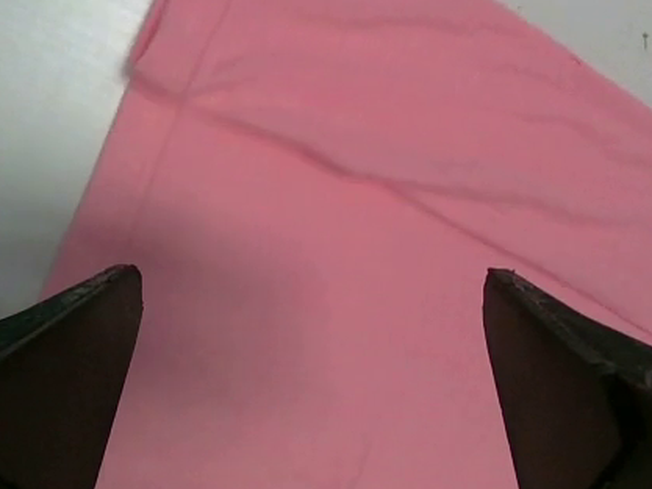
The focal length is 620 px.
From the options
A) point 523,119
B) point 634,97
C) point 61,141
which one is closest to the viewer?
point 61,141

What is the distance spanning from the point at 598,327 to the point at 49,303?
9.9 cm

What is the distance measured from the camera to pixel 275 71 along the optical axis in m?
0.269

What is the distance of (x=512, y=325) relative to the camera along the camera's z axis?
0.125 metres

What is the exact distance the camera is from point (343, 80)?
0.280 meters

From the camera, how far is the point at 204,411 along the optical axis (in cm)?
29.0

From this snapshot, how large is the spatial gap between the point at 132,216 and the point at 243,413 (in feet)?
0.354

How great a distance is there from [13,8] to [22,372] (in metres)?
0.186

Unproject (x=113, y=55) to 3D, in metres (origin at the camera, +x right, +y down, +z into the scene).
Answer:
(-0.086, -0.076, 0.244)

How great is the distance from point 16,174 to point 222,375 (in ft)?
0.411

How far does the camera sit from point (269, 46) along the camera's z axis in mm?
266

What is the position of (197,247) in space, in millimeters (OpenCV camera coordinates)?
(-57, 1, 273)

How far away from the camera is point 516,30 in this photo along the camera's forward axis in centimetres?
30.8

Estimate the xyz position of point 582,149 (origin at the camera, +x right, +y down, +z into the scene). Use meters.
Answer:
(0.143, -0.053, 0.338)

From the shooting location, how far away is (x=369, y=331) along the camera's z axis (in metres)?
0.313

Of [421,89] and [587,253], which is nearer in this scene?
[421,89]

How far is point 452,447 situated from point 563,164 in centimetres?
16.9

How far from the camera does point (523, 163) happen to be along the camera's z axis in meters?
0.326

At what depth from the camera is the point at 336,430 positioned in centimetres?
31.7

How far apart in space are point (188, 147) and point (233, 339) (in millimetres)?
91

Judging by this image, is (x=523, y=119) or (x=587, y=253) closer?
(x=523, y=119)

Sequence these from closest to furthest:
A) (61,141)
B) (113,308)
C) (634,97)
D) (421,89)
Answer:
(113,308) < (61,141) < (421,89) < (634,97)

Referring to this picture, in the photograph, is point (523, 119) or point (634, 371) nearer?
point (634, 371)
